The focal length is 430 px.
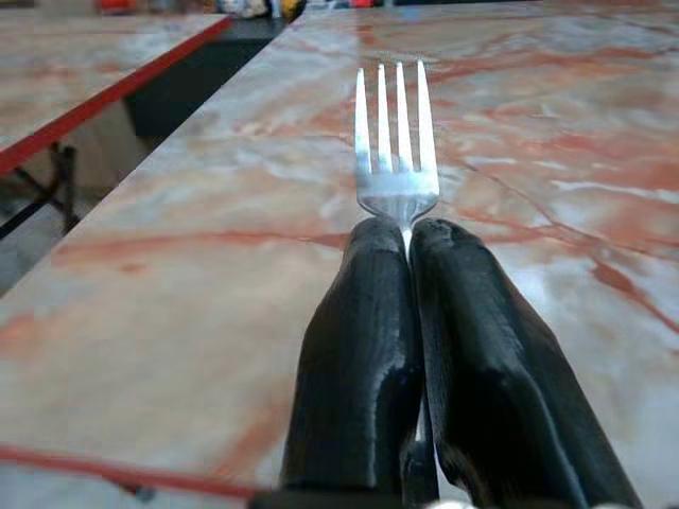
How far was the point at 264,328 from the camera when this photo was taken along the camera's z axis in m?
0.210

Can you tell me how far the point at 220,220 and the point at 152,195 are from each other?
6.8 cm

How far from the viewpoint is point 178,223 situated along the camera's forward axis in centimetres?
28.3

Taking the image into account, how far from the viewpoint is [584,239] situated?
0.832 feet

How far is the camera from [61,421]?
0.577 feet

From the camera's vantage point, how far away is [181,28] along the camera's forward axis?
33.02 inches

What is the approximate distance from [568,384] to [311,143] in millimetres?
331

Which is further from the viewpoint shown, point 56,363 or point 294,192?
point 294,192

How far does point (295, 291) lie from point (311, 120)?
23.1 centimetres

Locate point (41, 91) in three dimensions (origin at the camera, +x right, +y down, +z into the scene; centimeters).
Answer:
(-35.3, -19.2, 51.0)

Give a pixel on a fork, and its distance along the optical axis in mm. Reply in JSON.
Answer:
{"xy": [399, 193], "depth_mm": 117}

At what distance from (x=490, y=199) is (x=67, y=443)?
26.5cm

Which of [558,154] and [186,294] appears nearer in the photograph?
[186,294]

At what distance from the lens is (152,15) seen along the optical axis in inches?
36.08

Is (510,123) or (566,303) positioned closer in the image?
(566,303)

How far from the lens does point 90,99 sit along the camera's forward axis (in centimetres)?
49.4

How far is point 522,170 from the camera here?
1.051ft

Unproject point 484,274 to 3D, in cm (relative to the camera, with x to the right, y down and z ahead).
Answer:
(2.4, 0.3, 7.0)
